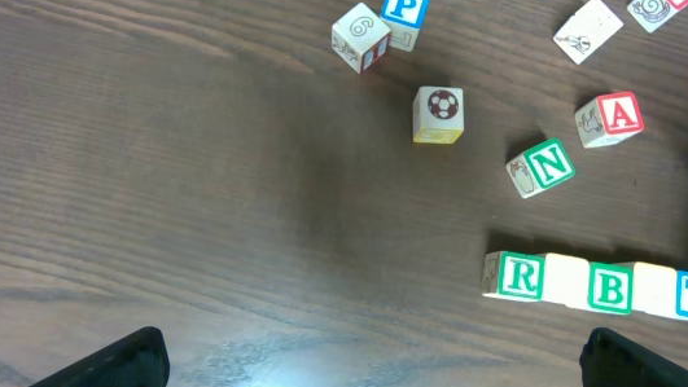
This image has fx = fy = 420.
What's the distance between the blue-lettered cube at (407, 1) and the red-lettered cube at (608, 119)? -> Roughly 6.4 inches.
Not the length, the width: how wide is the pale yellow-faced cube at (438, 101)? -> Close to 1.3 inches.
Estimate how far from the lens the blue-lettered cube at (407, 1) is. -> It's roughly 11.7 inches from the lens.
